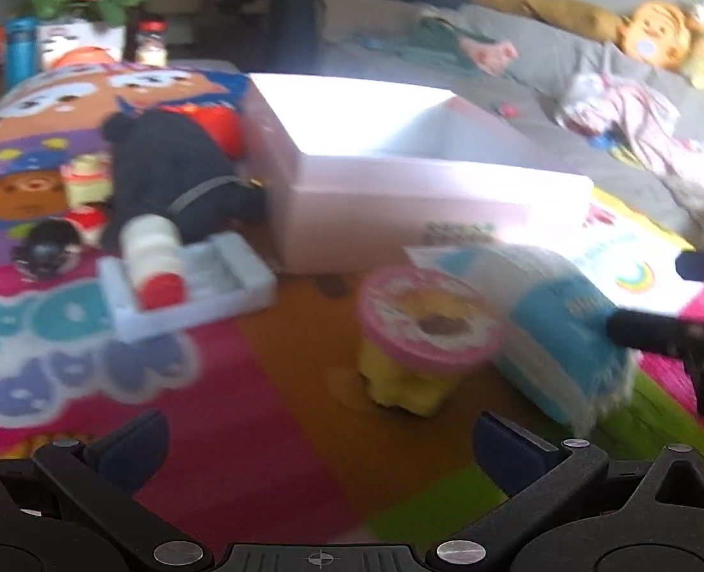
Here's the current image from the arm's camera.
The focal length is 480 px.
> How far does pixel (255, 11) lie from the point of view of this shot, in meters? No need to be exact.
about 3.50 meters
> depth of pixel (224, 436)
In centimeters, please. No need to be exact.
about 17 centimeters
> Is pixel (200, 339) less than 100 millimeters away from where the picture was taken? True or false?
false
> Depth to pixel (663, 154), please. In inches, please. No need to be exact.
about 37 inches
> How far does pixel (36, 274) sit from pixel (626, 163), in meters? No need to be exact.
about 1.12 meters
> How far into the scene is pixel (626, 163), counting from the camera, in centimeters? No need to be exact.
about 95 centimeters
